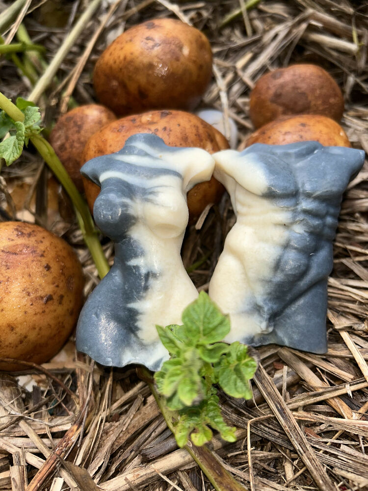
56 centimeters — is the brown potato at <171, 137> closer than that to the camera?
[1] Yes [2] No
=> [1]
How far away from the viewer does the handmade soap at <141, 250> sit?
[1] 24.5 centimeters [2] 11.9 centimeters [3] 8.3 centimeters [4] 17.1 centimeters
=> [1]
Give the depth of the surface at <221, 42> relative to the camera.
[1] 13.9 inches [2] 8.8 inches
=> [1]
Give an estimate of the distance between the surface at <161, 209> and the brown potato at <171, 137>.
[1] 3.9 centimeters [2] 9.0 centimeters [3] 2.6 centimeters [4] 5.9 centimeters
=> [1]
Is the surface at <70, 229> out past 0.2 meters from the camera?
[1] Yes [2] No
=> [1]
